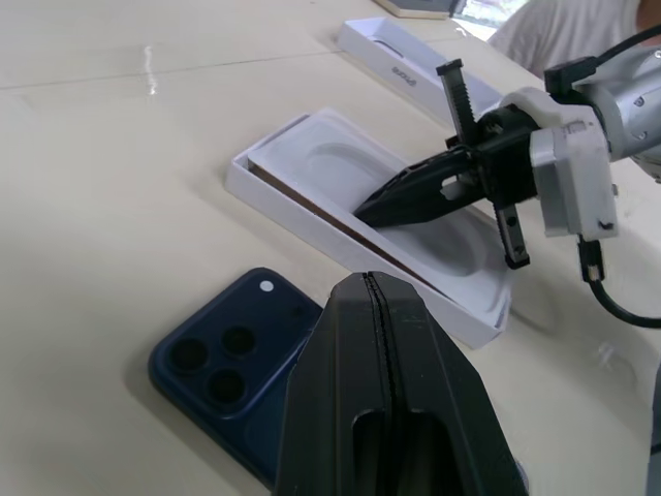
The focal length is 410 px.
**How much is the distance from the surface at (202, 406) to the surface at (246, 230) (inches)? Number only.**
3.6

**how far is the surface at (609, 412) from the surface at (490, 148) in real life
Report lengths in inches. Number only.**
6.3

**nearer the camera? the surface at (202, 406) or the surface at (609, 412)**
surface at (202, 406)

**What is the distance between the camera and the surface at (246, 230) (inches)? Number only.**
8.2

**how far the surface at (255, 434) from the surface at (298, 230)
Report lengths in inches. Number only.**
4.2

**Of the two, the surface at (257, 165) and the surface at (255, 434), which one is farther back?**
surface at (257, 165)

